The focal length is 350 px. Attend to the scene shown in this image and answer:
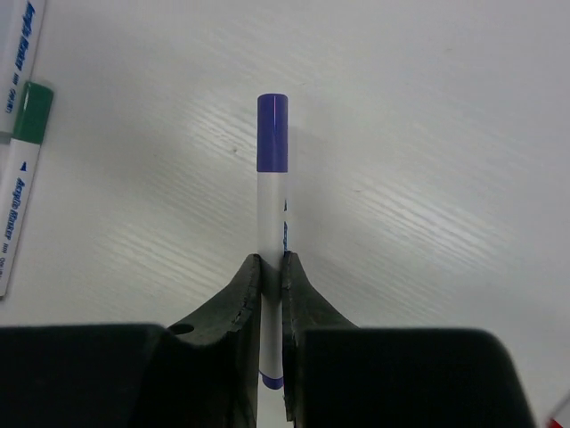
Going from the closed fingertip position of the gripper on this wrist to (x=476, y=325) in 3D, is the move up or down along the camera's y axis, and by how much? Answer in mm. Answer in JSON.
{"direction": "down", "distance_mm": 39}

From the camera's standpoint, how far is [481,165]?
18.1 centimetres

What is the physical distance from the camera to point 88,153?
7.30 inches

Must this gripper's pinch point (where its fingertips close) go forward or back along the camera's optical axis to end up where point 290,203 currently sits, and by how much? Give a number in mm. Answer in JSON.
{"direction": "forward", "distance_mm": 36}

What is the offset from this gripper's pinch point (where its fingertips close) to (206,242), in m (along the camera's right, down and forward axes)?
(-0.037, -0.005, 0.038)

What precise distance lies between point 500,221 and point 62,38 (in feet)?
0.81

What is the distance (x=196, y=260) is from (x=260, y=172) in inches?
2.84

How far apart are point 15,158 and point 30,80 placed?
0.04 metres

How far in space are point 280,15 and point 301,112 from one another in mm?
51

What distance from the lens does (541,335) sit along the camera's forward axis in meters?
0.19

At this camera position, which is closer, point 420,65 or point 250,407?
point 250,407

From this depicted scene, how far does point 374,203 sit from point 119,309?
148mm

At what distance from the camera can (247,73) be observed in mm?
181

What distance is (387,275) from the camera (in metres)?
0.19

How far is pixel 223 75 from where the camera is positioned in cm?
18.1

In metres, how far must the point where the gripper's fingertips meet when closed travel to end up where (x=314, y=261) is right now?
0.04

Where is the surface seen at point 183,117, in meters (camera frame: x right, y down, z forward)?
(-0.054, -0.052, 0.183)

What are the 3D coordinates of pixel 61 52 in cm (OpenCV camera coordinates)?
(-11.8, -8.6, 18.2)

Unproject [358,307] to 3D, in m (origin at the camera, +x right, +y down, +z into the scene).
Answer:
(0.038, 0.048, 0.187)

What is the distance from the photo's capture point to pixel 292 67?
0.591 ft

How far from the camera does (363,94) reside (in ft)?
0.59

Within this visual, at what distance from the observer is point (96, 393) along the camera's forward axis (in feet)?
0.10

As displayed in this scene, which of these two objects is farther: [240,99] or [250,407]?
[240,99]
